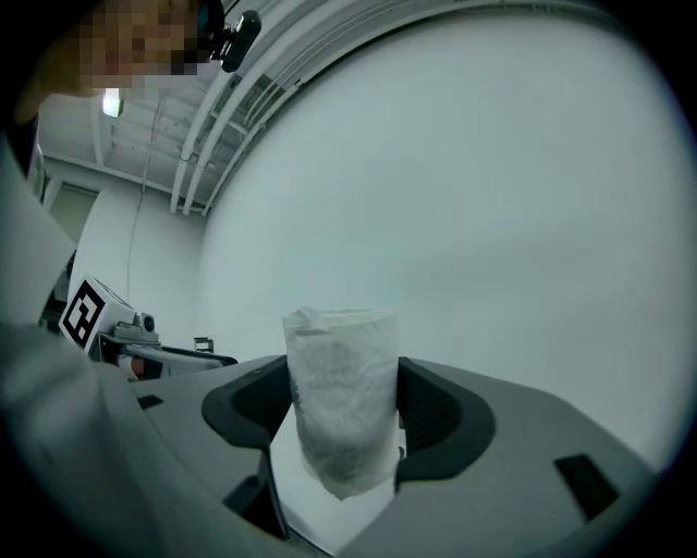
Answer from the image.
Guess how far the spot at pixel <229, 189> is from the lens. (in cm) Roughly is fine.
~127 cm
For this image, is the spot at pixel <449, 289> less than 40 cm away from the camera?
yes
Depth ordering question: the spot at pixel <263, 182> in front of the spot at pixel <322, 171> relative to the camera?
no
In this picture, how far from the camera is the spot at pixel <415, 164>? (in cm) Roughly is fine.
~27 cm
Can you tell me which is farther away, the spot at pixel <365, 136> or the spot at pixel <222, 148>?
the spot at pixel <222, 148>
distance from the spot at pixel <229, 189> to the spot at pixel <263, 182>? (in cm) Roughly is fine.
~100 cm
